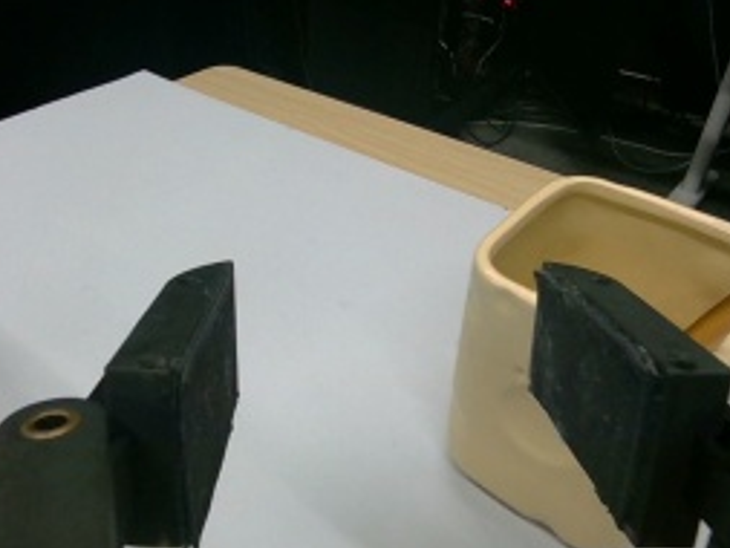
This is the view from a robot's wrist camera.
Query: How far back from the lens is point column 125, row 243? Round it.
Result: I'd say 39 cm.
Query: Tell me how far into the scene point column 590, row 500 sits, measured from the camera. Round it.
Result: 22 cm or so.
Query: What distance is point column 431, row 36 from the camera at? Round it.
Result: Looks like 158 cm.
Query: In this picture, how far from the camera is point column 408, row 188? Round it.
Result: That's 45 cm.
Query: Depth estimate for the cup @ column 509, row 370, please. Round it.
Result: Depth: 21 cm.
